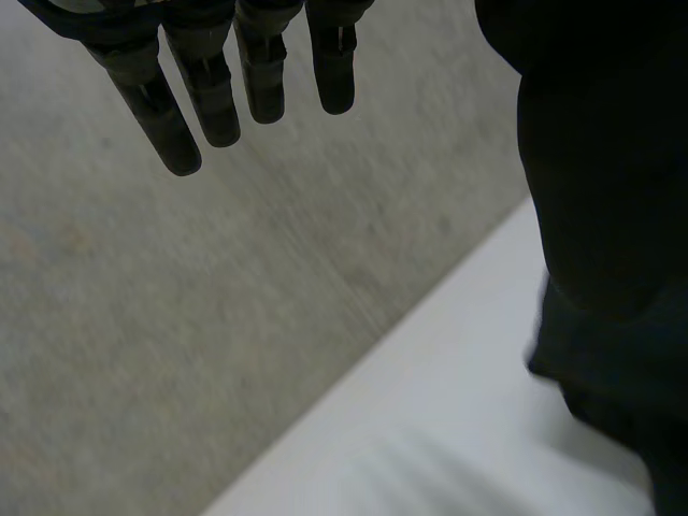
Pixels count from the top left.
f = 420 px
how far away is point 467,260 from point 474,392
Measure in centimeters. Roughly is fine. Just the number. 36
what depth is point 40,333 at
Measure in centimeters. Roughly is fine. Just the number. 54
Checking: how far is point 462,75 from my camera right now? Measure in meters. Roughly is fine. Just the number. 0.77
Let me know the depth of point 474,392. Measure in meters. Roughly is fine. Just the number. 0.40
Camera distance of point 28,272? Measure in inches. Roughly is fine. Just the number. 21
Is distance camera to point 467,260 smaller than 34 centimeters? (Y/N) N
